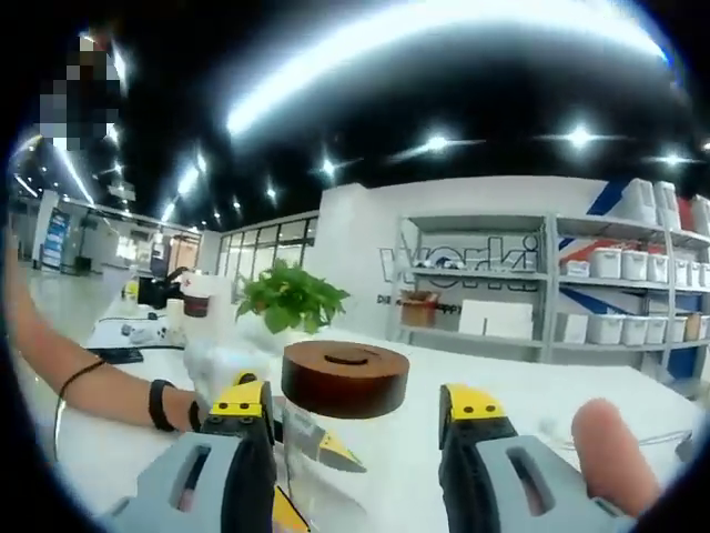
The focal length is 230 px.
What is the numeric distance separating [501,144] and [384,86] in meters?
1.55

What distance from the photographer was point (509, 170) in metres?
2.48

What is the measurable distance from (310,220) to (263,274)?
4128 millimetres

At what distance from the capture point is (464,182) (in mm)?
2678

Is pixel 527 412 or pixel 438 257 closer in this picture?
pixel 527 412

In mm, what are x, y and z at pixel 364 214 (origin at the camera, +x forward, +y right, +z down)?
(3300, 6, -848)

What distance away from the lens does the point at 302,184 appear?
12.320ft

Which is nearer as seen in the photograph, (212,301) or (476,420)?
(476,420)

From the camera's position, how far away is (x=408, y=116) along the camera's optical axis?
215.2 cm

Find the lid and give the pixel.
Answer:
(343, 379)

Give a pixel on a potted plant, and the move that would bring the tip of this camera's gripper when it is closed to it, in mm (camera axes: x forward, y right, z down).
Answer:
(290, 302), offset (559, -235, 30)

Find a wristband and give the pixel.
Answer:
[158, 408]

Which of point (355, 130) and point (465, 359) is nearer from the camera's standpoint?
point (465, 359)

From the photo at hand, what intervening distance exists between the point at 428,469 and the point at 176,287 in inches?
49.90

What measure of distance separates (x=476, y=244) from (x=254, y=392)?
271.6 centimetres

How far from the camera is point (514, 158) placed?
2.29 metres

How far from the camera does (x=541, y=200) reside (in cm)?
212.7

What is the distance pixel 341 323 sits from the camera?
3.19m

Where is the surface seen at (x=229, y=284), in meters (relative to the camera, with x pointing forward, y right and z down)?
(0.572, -0.371, 0.029)

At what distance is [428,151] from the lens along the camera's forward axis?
8.714 ft
